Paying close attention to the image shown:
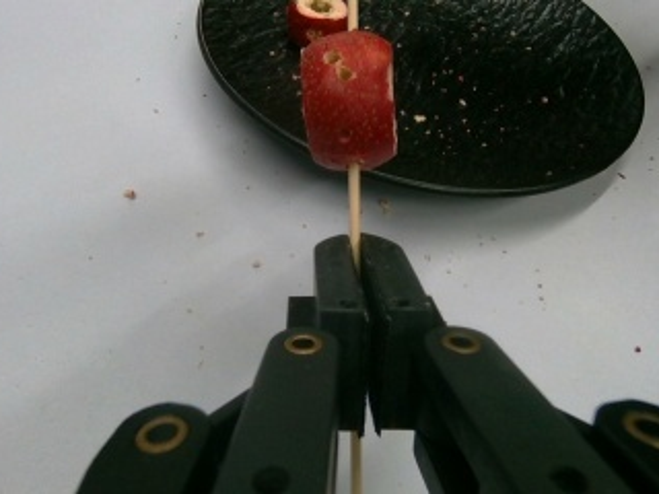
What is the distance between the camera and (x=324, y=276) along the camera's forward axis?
3.47 inches

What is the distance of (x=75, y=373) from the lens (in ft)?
0.417

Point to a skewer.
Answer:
[353,200]

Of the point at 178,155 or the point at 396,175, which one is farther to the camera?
the point at 178,155

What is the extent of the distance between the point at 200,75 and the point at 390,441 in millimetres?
178

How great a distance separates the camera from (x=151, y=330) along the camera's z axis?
0.451 ft

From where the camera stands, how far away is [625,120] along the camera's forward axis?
0.644 feet

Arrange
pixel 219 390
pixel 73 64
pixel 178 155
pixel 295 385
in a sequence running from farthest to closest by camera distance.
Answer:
pixel 73 64 → pixel 178 155 → pixel 219 390 → pixel 295 385

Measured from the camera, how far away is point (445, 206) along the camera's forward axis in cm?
18.3

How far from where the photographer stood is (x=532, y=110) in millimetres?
208

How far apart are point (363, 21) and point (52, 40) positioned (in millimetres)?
155

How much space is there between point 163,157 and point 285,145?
50mm

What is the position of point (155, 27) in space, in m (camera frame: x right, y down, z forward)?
(-0.090, -0.113, 0.225)

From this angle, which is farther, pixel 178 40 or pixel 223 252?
pixel 178 40

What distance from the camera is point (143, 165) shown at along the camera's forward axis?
0.174 meters

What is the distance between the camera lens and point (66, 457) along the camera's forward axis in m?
0.115

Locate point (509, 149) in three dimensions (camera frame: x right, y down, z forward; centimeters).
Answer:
(7.4, -4.0, 18.7)

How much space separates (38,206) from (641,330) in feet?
0.725
